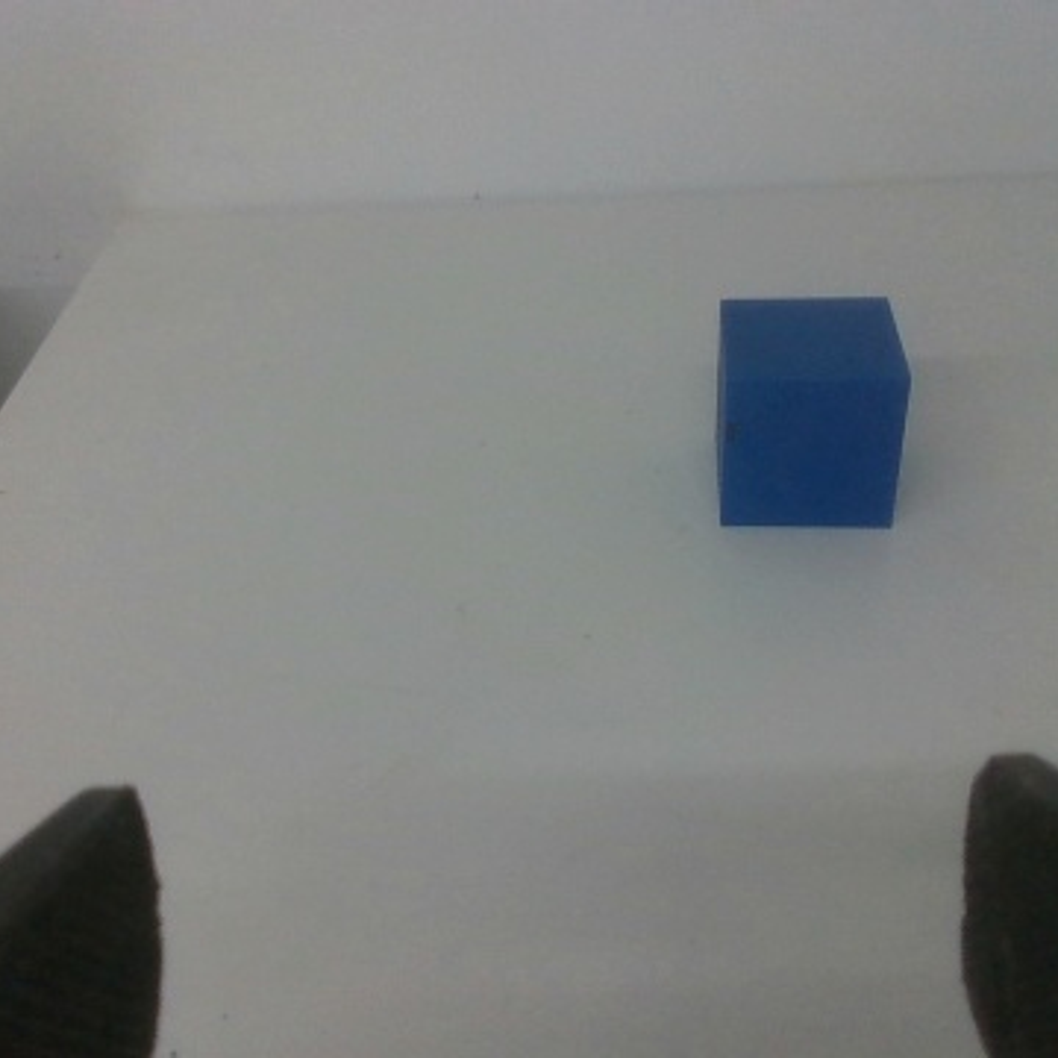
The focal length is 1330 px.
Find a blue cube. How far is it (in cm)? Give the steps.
Pixel: (812, 362)
Opposite edges: (814, 301), (814, 524)
Apparent size = 524 - 301 = 223 px
Real size: about 6.4 cm
Depth = focal length * real size / apparent size = 1330 * 6.4 / 223 = 38.2 cm
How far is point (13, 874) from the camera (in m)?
0.099
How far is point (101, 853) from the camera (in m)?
0.106
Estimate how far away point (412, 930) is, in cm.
27.0
